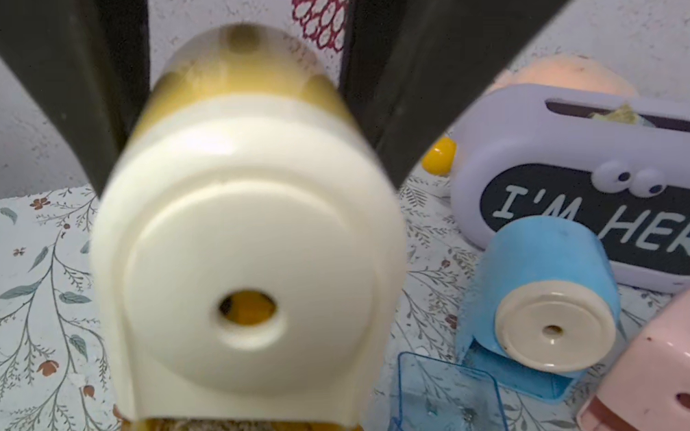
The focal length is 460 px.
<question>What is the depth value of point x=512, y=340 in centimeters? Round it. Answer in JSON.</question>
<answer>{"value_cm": 27}</answer>
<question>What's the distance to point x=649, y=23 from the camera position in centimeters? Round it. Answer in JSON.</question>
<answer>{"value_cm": 61}</answer>
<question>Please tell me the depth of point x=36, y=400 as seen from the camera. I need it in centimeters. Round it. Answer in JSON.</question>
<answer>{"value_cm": 22}</answer>
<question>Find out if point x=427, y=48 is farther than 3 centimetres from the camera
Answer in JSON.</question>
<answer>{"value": true}</answer>
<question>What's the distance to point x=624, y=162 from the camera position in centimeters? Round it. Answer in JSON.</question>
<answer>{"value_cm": 36}</answer>
